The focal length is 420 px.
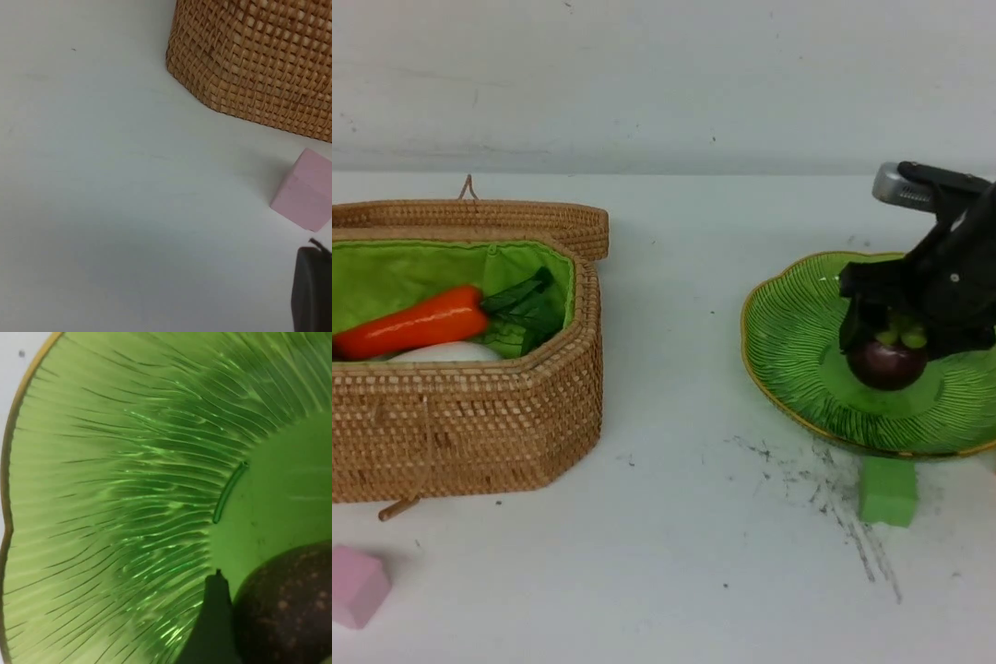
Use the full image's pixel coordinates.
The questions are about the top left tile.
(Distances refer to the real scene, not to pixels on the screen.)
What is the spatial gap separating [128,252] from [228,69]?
155 mm

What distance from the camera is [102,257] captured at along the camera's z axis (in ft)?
0.706

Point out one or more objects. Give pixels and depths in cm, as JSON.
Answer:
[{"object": "pink cube", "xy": [311, 196], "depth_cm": 24.9}]

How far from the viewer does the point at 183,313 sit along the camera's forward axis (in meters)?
0.206

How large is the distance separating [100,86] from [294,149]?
157mm

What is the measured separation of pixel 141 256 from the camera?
22.2 centimetres

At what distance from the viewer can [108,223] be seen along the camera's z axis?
23.0 centimetres

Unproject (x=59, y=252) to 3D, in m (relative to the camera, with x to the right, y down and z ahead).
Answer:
(-0.053, 0.043, 0.210)

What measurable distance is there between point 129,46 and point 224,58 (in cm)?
9.9

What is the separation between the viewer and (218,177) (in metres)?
0.280

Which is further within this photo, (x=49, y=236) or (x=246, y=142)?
(x=246, y=142)

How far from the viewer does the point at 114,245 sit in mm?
222

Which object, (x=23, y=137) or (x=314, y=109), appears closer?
(x=23, y=137)

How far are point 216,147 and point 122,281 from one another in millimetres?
130

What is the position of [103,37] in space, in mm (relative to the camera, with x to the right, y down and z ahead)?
(-52, -108, 355)

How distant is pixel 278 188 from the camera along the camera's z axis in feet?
0.888

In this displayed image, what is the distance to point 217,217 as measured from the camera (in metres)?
0.255

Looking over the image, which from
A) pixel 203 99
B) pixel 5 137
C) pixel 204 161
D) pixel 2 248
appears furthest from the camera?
pixel 203 99
